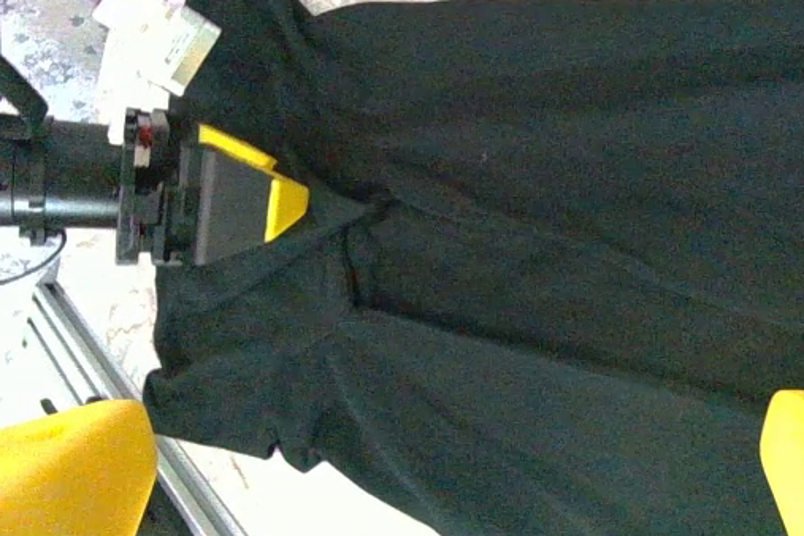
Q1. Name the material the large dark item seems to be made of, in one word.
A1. Fabric

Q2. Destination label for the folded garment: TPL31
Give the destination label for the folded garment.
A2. TPL31

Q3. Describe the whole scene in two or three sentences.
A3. A large, dark, wrinkled garment is spread over a pale surface and fills most of the view. A black robotic arm with a yellow-tipped gripper reaches in from the left, and two more yellow fingertips show at the lower left and right edges. A metal rail runs along the lower left, and some pale, paper-like items lie near the top left.

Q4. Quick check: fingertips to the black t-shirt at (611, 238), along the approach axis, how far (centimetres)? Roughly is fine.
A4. 16

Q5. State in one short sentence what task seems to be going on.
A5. A robot seems to be handling or folding a garment.

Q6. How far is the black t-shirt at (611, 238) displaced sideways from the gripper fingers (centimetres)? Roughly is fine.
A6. right by 7

